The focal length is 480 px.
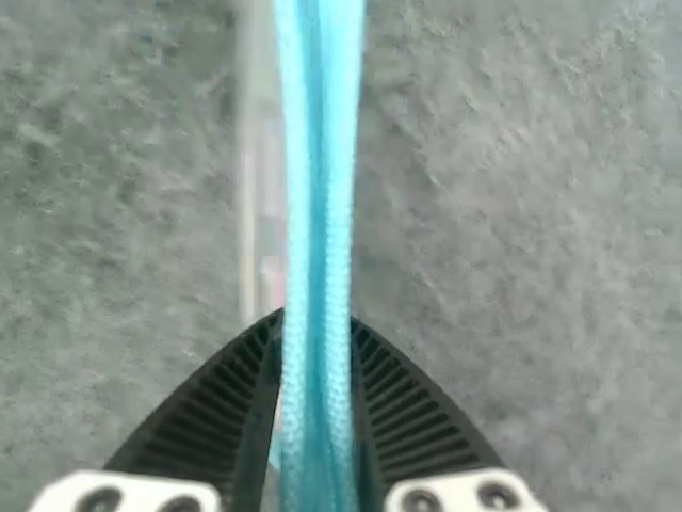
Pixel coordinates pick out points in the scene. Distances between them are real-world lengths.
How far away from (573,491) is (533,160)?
0.506 ft

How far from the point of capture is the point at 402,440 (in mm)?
91

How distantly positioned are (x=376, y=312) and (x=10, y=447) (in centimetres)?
14.3

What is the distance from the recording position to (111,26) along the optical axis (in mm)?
171

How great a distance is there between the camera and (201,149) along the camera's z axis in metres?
0.180

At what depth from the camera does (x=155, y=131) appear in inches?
6.93

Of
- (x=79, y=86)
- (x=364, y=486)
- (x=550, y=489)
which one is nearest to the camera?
(x=364, y=486)

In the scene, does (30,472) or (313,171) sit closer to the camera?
(313,171)

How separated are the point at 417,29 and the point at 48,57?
138mm

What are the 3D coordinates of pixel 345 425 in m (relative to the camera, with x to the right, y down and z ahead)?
(-0.001, 0.040, 0.114)

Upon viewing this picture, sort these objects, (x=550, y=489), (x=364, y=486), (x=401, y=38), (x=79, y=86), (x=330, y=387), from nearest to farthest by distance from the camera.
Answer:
(x=364, y=486), (x=330, y=387), (x=79, y=86), (x=401, y=38), (x=550, y=489)

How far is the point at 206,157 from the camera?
181mm

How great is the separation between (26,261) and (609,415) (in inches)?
9.97

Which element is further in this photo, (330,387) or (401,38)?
(401,38)

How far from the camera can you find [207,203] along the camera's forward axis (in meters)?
0.182

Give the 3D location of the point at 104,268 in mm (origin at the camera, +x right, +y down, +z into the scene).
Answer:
(-90, 4, 175)

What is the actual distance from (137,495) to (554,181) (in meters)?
0.200

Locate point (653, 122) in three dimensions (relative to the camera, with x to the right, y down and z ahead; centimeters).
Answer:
(14.1, -6.3, 22.5)

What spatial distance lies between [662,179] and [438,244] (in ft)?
0.382

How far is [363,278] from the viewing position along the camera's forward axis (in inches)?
7.76

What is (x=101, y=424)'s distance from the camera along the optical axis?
7.01 inches

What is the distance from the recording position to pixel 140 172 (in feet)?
0.577

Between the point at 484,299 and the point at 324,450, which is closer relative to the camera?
the point at 324,450
